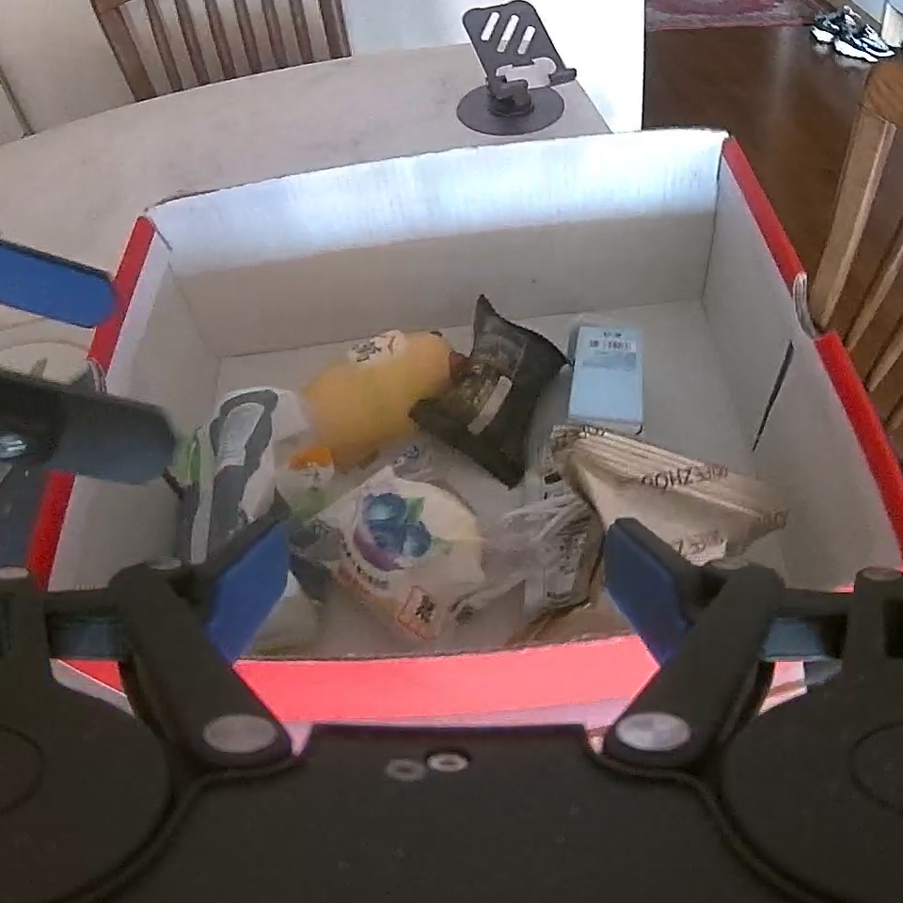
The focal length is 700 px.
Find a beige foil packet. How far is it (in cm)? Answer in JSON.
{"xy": [680, 488], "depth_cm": 24.5}
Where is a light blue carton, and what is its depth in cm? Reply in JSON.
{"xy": [606, 375], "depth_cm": 29.8}
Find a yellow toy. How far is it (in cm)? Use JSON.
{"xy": [371, 393], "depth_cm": 30.2}
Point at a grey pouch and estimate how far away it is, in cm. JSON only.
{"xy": [235, 467], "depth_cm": 26.6}
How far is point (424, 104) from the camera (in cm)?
53.0
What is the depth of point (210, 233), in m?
0.315
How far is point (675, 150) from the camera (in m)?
0.302
